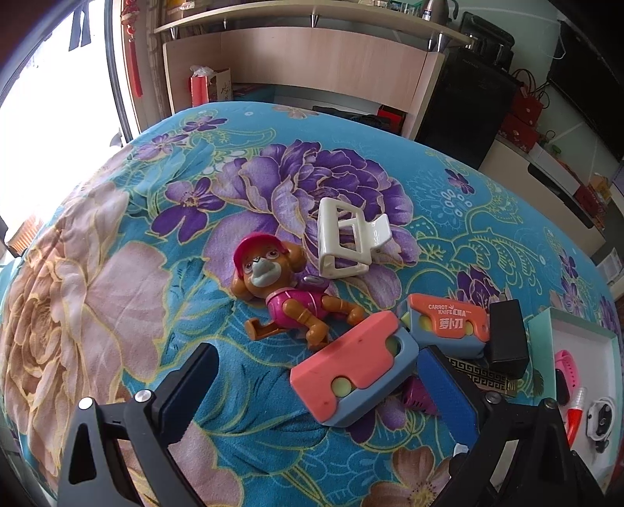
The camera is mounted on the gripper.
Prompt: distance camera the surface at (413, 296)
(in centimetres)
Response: 14.2

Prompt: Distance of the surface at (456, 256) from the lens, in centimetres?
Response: 19.1

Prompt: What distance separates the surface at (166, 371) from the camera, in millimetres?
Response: 114

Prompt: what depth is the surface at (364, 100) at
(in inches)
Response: 44.6

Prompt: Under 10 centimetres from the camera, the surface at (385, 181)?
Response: no

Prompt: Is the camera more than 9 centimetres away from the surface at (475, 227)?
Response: yes

